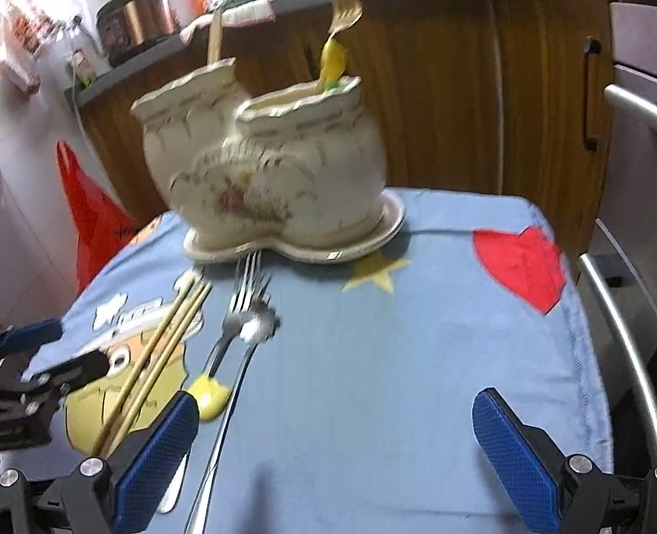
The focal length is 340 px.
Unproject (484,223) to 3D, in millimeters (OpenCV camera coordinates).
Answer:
(120, -36, 244)

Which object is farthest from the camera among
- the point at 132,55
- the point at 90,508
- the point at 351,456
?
the point at 132,55

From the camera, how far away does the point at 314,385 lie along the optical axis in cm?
16.9

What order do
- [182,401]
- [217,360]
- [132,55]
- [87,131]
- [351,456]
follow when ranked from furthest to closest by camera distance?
[87,131] > [132,55] > [217,360] > [351,456] > [182,401]

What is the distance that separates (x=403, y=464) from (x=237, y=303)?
6.22 inches

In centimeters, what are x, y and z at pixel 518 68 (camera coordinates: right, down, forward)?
(37.2, -40.9, 52.0)

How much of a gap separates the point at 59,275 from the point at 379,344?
3.274 feet

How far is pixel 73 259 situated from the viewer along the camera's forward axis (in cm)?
81.6

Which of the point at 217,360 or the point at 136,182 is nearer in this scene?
the point at 217,360

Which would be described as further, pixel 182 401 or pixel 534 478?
pixel 182 401

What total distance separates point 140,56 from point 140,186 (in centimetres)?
44.2

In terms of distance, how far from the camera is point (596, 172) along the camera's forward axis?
0.328 m

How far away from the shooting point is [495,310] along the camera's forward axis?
178 mm

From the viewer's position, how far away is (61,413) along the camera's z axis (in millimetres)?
184

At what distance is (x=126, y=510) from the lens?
0.052 metres

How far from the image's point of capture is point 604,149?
29.7cm

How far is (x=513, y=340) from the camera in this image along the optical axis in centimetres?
16.0

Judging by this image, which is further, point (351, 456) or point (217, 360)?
point (217, 360)

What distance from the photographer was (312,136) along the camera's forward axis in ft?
0.586

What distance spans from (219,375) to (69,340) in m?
0.194

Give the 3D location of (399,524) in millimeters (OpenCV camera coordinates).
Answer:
(28, 100, 104)

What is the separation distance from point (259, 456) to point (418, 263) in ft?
0.511

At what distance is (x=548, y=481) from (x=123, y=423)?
216 millimetres
